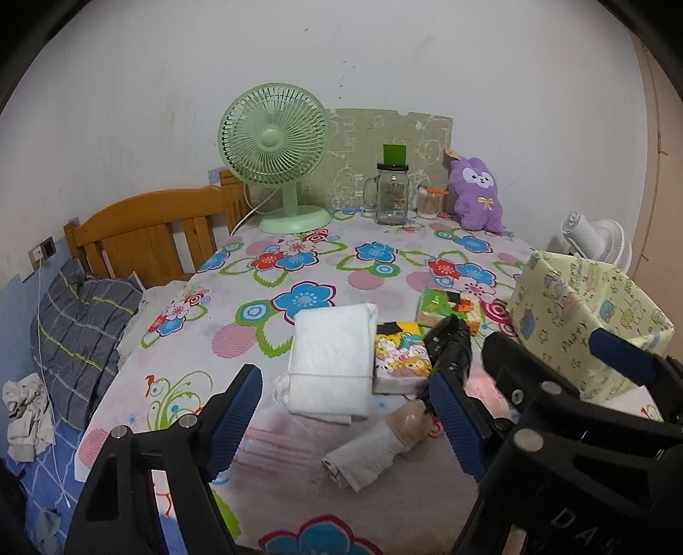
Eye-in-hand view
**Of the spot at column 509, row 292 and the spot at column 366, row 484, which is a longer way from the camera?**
the spot at column 509, row 292

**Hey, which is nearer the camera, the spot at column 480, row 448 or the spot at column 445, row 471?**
the spot at column 480, row 448

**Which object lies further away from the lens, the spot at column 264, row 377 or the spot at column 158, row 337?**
the spot at column 158, row 337

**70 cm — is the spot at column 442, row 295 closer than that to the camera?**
yes

